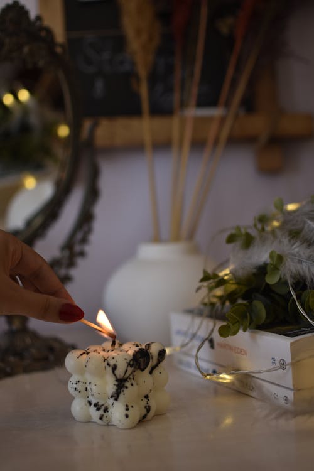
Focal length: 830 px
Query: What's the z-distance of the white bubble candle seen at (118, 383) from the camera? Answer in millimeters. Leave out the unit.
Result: 614
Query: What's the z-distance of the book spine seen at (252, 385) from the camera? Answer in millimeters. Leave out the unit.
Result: 666
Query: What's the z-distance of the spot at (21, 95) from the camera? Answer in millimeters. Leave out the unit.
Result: 957
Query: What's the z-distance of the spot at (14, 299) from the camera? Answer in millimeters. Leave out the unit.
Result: 597
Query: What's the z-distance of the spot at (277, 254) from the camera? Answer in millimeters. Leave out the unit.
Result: 665
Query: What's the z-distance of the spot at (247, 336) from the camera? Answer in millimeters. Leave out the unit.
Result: 664
